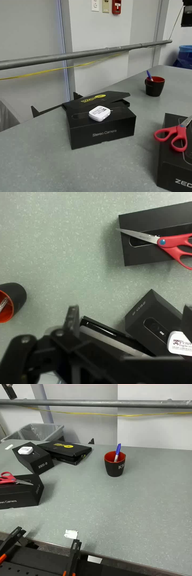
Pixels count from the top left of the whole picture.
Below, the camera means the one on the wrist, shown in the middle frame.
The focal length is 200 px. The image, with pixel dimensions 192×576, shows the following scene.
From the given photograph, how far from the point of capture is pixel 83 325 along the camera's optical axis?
477 millimetres

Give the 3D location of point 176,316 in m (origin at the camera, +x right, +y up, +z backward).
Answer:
(0.163, -0.057, -0.401)

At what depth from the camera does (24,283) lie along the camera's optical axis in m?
0.528

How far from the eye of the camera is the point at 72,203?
45.0 cm

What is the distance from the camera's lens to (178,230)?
0.363m

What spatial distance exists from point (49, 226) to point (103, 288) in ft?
0.662

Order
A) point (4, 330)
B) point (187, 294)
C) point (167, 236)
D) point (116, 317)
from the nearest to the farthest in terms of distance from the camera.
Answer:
point (167, 236), point (187, 294), point (116, 317), point (4, 330)

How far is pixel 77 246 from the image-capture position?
1.566 ft

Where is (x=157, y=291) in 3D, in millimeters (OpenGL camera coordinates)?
(150, -8, -480)

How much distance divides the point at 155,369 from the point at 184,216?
340mm

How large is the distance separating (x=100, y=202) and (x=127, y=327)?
287mm

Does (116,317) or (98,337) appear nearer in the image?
(98,337)

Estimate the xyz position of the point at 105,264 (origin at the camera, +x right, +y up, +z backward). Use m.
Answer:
(0.024, 0.059, -0.479)

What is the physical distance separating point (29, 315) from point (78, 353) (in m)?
0.502

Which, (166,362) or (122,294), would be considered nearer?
(166,362)

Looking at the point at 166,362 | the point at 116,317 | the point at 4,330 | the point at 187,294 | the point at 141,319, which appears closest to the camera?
the point at 166,362

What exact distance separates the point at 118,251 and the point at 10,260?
28.4 cm

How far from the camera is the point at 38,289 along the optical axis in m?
0.527

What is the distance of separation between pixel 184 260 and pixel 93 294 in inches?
8.89

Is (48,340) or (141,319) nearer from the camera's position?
(48,340)

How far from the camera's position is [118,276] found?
0.483m

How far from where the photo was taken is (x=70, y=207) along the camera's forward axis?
452 mm

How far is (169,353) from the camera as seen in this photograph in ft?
1.404
